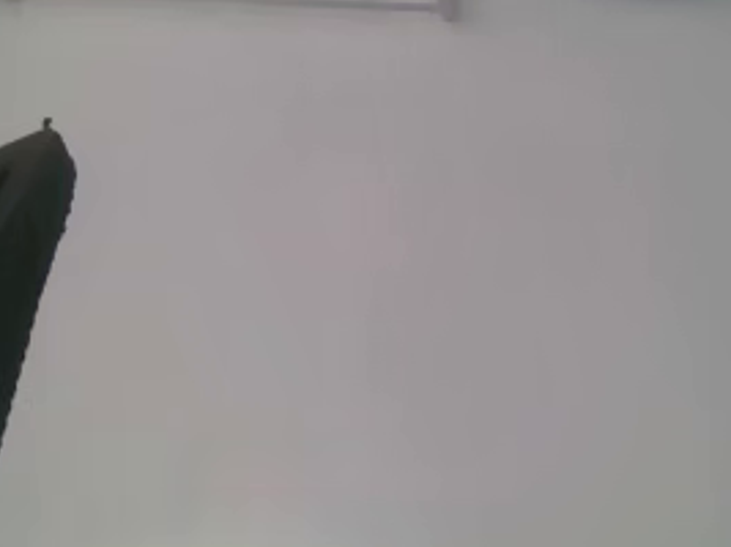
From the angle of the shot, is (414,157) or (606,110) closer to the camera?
(414,157)

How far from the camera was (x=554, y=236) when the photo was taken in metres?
0.356

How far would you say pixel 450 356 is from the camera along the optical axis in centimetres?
31.1

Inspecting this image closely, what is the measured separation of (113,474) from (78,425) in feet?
0.072

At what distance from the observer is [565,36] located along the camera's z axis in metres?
0.459

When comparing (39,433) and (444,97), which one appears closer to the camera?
(39,433)

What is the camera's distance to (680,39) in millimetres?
464

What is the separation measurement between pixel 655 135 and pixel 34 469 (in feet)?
0.970

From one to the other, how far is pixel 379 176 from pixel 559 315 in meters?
0.097

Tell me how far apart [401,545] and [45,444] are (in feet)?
0.372

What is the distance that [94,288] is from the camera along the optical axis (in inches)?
12.60

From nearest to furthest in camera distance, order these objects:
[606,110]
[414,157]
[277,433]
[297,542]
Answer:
1. [297,542]
2. [277,433]
3. [414,157]
4. [606,110]

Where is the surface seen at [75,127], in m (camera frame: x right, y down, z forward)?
(-0.127, -0.064, 0.381)

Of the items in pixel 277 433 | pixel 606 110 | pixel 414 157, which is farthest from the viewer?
pixel 606 110

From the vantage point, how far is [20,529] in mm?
258

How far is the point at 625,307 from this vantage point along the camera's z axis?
1.089 feet

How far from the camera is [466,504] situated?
0.274 m

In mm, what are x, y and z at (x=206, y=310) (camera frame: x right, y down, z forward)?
(-57, 13, 318)

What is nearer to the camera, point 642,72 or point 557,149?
point 557,149

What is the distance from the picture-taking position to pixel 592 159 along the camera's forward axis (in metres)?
0.390

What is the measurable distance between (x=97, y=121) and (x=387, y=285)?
155mm

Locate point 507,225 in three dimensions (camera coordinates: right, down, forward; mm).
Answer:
(57, -20, 357)

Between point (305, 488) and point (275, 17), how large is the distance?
0.877 ft
